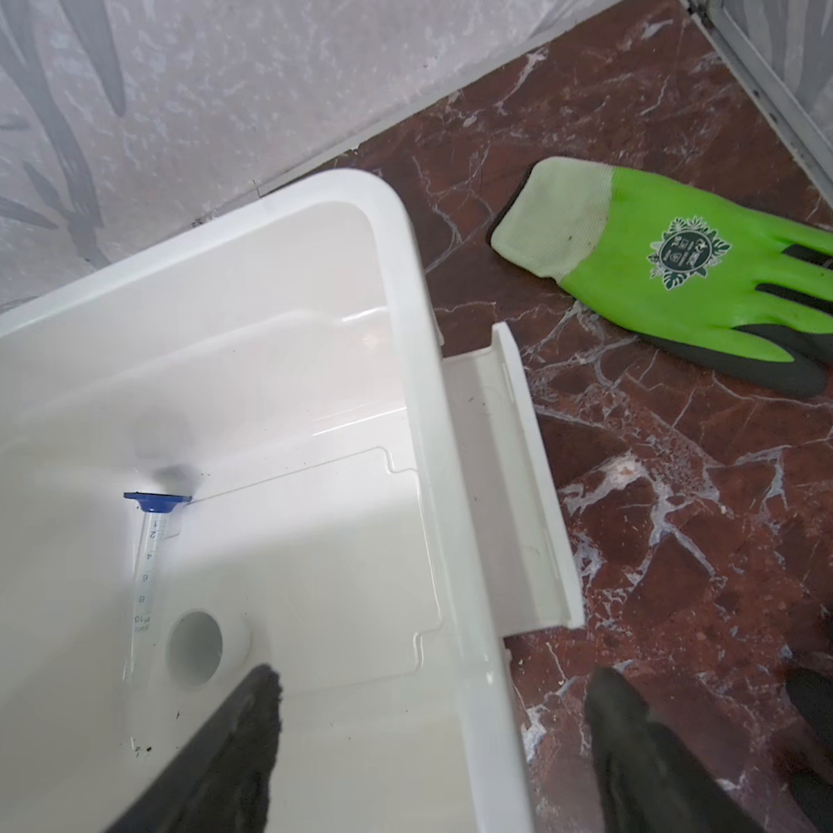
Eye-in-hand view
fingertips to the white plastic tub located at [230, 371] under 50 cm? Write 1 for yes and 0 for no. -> 1
